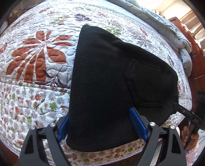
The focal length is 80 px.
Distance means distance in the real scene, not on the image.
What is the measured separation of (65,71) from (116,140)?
0.141 m

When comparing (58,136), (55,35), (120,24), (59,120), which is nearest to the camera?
(58,136)

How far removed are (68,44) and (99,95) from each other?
5.33 inches

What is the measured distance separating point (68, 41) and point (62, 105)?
0.139 m

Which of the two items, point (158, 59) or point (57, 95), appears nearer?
point (57, 95)

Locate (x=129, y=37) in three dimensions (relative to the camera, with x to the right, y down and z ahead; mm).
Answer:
(106, -192, 246)

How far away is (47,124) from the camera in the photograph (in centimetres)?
9.5

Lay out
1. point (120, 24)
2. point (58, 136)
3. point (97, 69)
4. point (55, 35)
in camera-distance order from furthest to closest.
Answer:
point (120, 24) → point (55, 35) → point (97, 69) → point (58, 136)

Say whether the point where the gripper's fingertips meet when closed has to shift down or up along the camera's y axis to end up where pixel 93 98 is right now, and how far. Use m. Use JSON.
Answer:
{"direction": "up", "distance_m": 0.020}

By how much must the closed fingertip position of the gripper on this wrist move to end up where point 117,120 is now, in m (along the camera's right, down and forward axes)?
(0.022, 0.014, -0.024)

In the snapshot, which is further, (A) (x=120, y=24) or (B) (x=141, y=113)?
(A) (x=120, y=24)

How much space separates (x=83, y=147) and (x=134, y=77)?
138 millimetres

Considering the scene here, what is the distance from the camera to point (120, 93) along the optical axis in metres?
0.118

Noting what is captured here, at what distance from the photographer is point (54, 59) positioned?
125 millimetres

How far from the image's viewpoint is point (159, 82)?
148mm

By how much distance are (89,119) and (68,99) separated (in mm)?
56

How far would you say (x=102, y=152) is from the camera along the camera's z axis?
0.357ft

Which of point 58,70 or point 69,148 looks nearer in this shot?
point 69,148

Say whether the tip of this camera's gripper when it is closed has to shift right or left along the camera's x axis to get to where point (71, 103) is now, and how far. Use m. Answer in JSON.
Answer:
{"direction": "left", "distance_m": 0.038}

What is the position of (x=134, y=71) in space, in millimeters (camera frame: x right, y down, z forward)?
(59, -28, 134)

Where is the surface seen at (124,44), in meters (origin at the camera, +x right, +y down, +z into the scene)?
(0.043, -0.084, 0.134)

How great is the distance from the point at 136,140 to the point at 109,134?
4.03 inches

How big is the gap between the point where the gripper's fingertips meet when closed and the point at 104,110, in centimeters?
2.8

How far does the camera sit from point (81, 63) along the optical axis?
103 millimetres

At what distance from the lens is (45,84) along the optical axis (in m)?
0.114

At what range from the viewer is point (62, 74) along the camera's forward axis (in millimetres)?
128

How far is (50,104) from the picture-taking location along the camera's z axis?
109mm
